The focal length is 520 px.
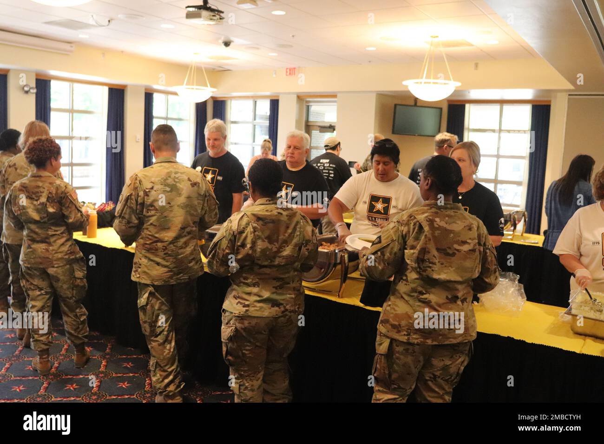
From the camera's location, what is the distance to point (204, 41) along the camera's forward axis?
678 cm

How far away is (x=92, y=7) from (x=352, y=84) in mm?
4330

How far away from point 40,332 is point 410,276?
8.11 ft

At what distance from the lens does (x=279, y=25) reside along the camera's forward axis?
18.5ft

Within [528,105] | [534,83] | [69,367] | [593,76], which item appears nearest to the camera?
[69,367]

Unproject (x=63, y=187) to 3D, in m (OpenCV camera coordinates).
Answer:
(-1.44, -0.21, 3.12)

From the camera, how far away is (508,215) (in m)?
4.98

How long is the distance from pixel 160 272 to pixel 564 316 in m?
1.98

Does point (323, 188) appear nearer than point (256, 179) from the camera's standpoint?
No

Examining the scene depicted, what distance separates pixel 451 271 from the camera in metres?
1.89

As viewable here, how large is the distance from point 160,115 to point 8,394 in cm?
781

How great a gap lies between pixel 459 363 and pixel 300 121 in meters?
8.03

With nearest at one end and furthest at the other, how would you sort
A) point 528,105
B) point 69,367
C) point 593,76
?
point 69,367 < point 593,76 < point 528,105

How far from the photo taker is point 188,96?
6.91 meters

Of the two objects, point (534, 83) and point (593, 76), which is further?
point (534, 83)

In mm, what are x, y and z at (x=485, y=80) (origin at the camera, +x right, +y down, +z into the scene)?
(2582, -1995, 7262)

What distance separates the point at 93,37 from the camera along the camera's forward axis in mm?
7008

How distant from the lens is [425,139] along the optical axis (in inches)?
348

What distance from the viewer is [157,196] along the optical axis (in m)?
2.67

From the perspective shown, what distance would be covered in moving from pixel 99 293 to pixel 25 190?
1138 millimetres

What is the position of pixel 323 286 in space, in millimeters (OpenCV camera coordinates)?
(111, 337, 2709)

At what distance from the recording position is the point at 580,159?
4.32 meters
